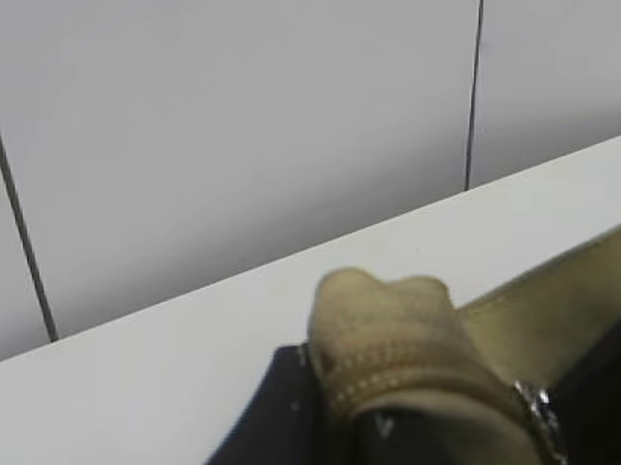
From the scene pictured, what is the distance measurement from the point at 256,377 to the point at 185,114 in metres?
0.175

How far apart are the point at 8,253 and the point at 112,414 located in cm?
12.2

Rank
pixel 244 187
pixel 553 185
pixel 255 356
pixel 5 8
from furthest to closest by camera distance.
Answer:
pixel 553 185 → pixel 244 187 → pixel 255 356 → pixel 5 8

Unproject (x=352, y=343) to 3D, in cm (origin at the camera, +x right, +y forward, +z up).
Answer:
(0.6, 10.3, -1.5)

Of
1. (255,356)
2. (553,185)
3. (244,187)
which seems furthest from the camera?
(553,185)

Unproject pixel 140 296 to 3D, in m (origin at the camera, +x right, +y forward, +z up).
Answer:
(-0.121, 0.535, -0.045)

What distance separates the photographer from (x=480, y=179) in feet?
2.199

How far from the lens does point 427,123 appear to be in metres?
0.602

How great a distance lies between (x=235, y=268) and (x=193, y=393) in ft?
0.472

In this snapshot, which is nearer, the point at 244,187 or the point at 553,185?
the point at 244,187

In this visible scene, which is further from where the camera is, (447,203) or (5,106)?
(447,203)

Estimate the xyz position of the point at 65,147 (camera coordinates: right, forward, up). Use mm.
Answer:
(-148, 452, 52)

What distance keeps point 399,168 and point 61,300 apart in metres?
0.280

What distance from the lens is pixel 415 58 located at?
562 millimetres

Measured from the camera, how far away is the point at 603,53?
667 millimetres

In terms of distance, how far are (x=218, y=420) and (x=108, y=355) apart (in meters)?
0.092

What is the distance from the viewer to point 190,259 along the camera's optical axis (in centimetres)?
54.3

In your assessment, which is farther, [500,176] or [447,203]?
[500,176]

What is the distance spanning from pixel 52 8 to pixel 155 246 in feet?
0.583

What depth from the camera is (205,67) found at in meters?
0.475

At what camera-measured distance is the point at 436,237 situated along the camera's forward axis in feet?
1.846

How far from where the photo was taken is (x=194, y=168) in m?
0.509

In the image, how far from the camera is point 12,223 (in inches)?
18.00
